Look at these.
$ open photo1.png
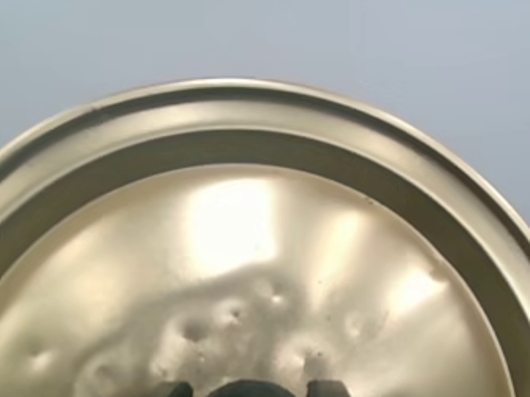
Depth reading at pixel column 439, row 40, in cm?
41.9 cm
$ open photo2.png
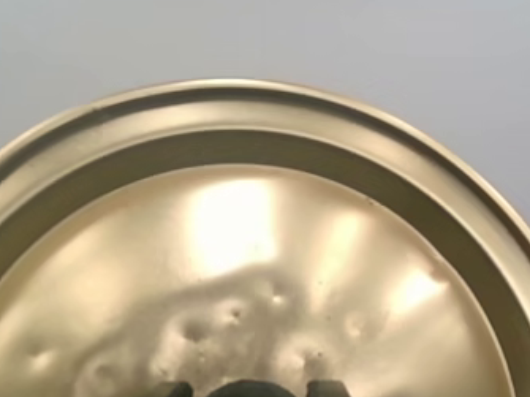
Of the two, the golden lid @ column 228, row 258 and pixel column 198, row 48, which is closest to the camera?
The golden lid @ column 228, row 258
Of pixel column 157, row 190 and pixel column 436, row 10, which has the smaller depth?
Pixel column 157, row 190
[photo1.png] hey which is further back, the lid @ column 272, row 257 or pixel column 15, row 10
Pixel column 15, row 10
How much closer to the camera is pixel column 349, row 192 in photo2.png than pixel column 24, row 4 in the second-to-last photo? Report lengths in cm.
26.2 cm
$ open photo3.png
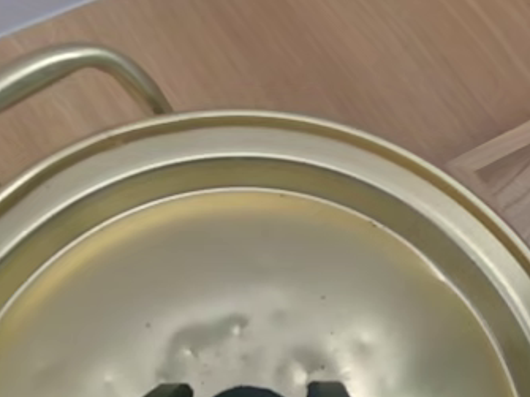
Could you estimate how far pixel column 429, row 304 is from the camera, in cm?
14.9 cm
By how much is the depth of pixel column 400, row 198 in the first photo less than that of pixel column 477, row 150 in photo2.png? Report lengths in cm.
24.4 cm
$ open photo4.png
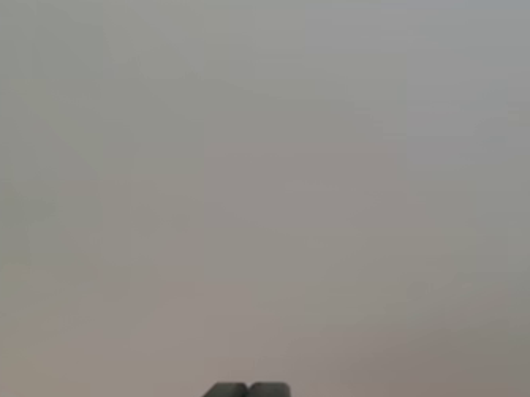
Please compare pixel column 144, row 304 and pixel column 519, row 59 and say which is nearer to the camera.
Pixel column 519, row 59
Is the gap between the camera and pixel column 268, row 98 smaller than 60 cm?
Yes
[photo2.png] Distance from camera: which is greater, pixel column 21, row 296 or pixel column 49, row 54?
Pixel column 49, row 54
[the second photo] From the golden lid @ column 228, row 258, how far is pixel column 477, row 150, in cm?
29.4 cm
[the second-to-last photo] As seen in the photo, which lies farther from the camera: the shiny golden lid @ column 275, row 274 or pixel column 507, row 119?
Pixel column 507, row 119
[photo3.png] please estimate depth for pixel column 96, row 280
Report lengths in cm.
15.5 cm
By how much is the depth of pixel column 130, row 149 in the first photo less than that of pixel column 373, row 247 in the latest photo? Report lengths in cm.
27.7 cm
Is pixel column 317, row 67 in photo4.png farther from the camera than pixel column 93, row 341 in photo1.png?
Yes
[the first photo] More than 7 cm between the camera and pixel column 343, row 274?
Yes
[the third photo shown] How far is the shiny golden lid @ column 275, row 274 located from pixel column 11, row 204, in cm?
6.6 cm
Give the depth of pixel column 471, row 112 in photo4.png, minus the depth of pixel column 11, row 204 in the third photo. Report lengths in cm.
24.8 cm
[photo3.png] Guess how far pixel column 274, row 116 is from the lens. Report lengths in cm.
16.4 cm
